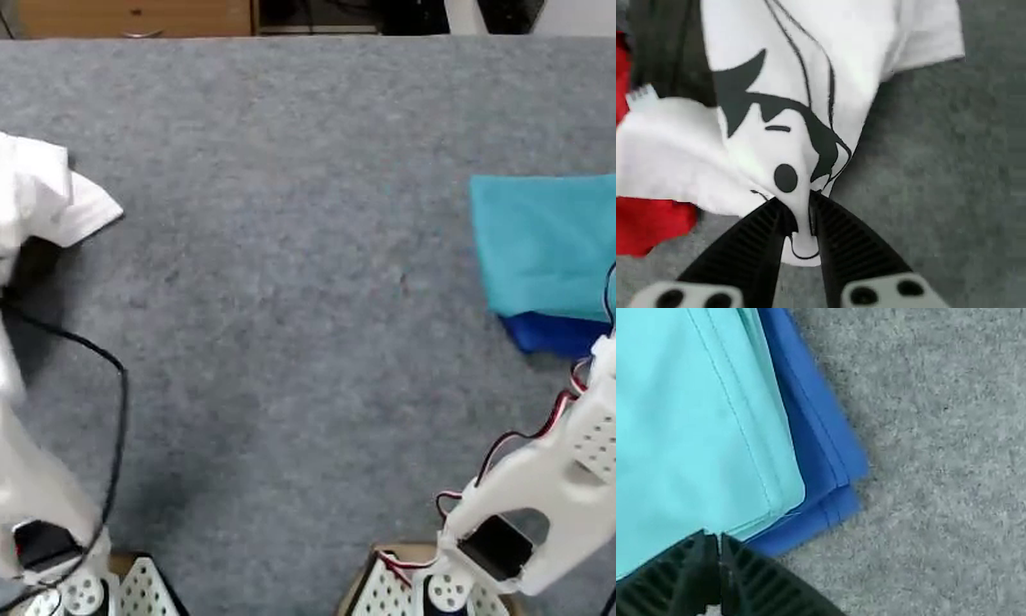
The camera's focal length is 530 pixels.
Estimate how far from the lens point (724, 519) is.
(A) 21 cm (B) 11 cm
(A) 21 cm
Point (653, 409) and the royal-blue folded shirt near (834, 454): which is further from the camera?
(A) the royal-blue folded shirt near (834, 454) (B) point (653, 409)
(A) the royal-blue folded shirt near (834, 454)
Tell me which of point (705, 572) and point (749, 498) sits nearer to the lens.
(A) point (749, 498) (B) point (705, 572)
(B) point (705, 572)
How far is point (943, 363) from where the picture was taken?
(A) 7 cm (B) 14 cm (C) 58 cm (D) 28 cm
(D) 28 cm
What's the depth to point (824, 350)?
(A) 27 cm (B) 14 cm
(A) 27 cm
What distance separates point (1006, 562) from the camera?
(A) 62 cm (B) 129 cm (C) 30 cm
(C) 30 cm
